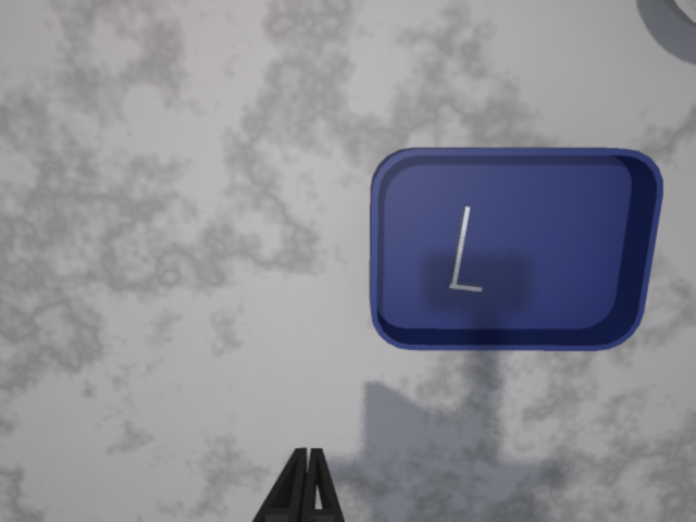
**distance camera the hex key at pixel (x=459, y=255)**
Approximately 241 mm.

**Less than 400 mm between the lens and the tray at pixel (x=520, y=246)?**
Yes.

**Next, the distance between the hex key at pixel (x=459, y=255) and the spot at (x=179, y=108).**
Approximately 154 mm.

